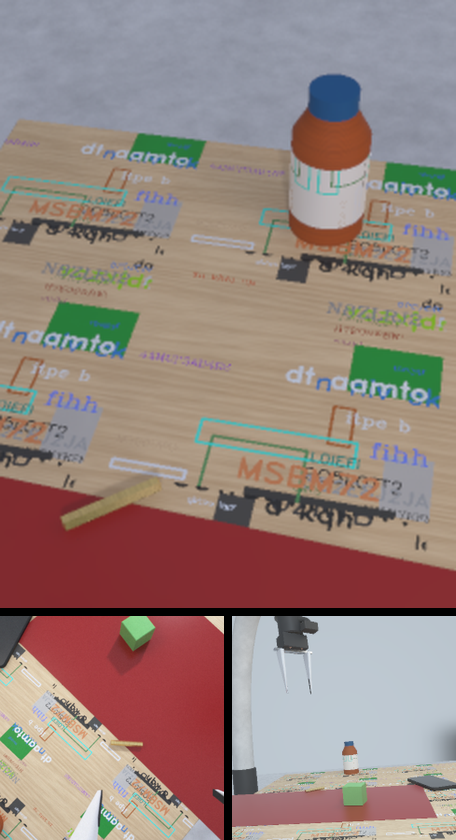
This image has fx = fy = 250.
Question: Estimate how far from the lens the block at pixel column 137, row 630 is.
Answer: around 0.394 m

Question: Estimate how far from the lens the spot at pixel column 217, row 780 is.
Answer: around 0.409 m

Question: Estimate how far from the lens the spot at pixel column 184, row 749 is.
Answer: around 0.413 m

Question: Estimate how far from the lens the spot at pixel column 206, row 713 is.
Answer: around 0.423 m

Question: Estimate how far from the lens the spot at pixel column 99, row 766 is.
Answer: around 0.403 m

